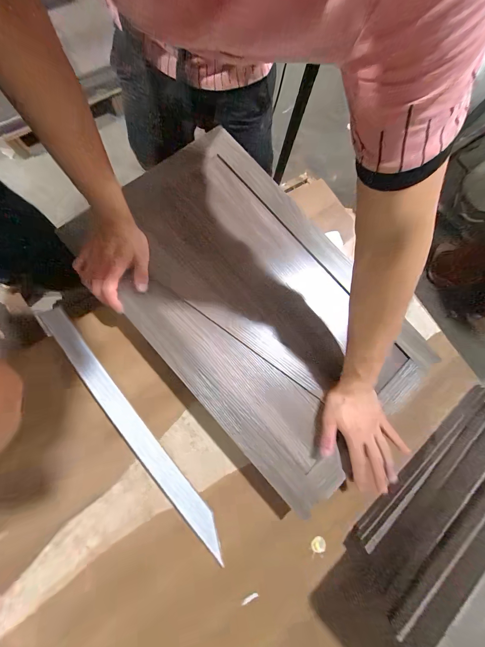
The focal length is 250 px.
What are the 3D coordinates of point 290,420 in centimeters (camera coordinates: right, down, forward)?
(8.5, 17.1, 43.8)

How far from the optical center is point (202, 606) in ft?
1.564

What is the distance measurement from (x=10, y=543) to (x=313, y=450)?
51.4 centimetres

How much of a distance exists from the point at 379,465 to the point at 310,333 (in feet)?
0.775

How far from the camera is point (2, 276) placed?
1.380 ft

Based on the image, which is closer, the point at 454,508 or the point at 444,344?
the point at 454,508

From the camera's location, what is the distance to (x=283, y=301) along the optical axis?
478mm

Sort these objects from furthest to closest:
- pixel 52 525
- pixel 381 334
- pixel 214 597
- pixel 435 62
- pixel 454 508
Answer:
pixel 214 597 > pixel 52 525 > pixel 454 508 > pixel 381 334 > pixel 435 62

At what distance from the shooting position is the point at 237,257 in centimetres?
49.4

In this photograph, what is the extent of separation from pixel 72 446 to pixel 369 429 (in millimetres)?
512

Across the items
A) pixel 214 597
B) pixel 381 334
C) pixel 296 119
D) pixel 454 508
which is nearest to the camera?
pixel 381 334

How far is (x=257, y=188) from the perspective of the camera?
0.514 m

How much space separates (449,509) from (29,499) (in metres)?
0.668

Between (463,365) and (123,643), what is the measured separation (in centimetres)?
81.2

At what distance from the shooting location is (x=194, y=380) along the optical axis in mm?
418

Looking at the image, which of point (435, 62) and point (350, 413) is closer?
point (435, 62)

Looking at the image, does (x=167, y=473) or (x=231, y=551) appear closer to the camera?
(x=167, y=473)

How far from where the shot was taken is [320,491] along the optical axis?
0.414m

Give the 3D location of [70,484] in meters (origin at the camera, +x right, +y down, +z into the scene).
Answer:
(-0.295, 0.275, 0.427)

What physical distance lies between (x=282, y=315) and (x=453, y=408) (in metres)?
0.398

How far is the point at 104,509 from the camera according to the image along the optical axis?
42.2 centimetres

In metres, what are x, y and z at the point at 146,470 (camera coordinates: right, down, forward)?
(-0.167, 0.257, 0.435)

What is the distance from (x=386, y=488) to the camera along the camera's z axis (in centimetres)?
41.0
